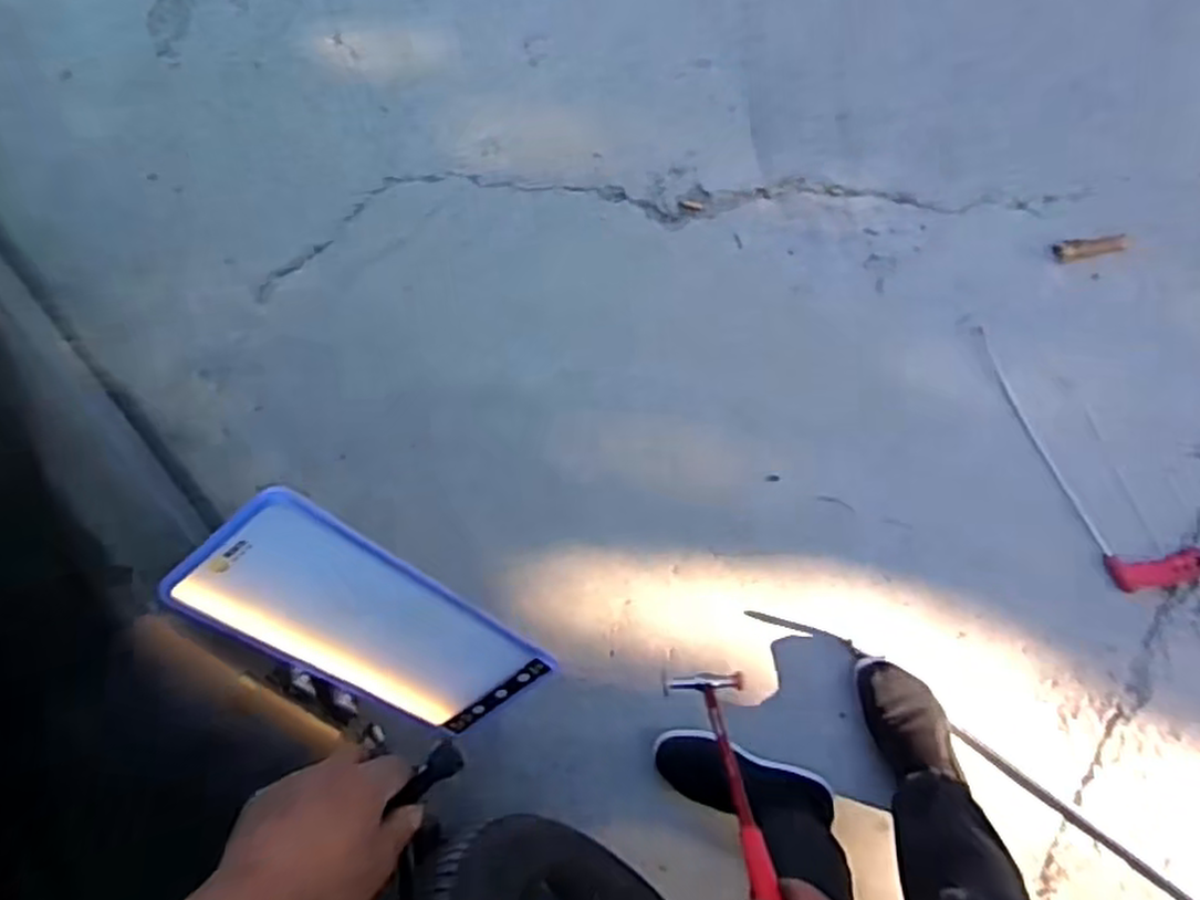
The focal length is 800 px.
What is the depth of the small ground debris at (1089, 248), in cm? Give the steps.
Endpoints: (1052, 253), (1127, 243)
Physical size ≈ 10.5 cm
Size in the image = √((1127 − 1052)² + (253 − 243)²) = 76 px
Distance from the camera = focal length × physical size / size in the image = 800 × 10.5 / 76 = 110.5 cm
